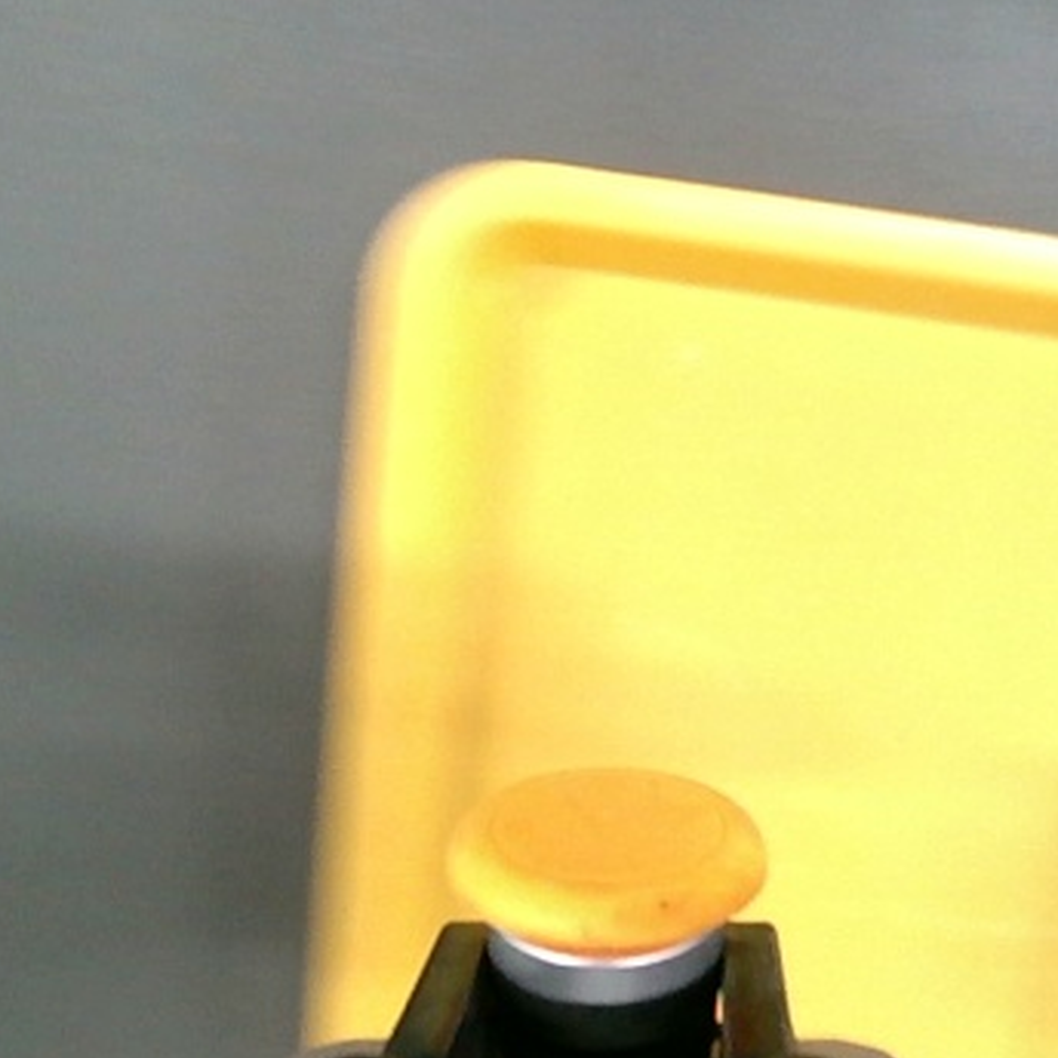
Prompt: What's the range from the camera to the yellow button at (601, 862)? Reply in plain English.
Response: It's roughly 5.7 inches from the lens.

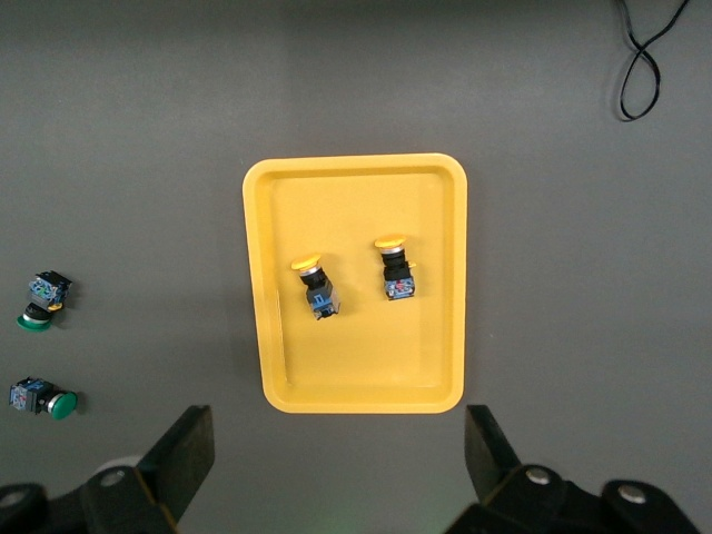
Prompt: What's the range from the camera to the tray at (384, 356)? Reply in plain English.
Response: It's roughly 23.1 inches from the lens.

